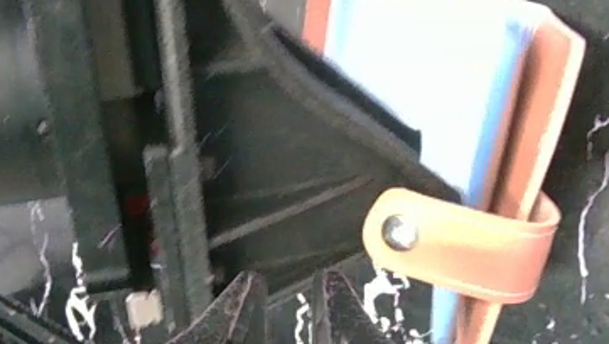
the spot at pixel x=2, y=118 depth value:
0.15m
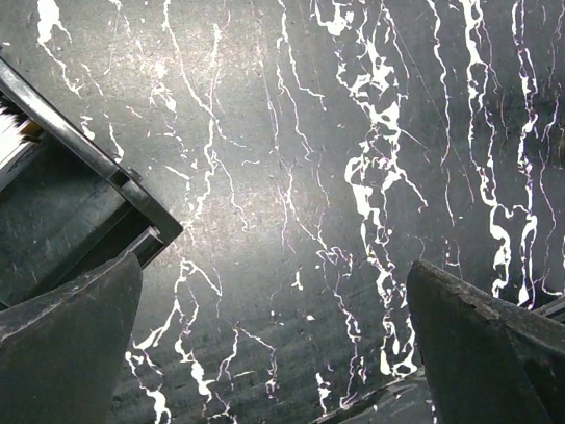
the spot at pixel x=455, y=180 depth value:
0.40m
